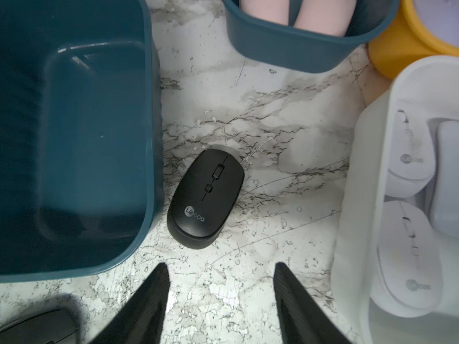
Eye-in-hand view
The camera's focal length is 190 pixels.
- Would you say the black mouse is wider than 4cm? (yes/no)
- Yes.
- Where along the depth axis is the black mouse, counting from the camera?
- 18.7cm.
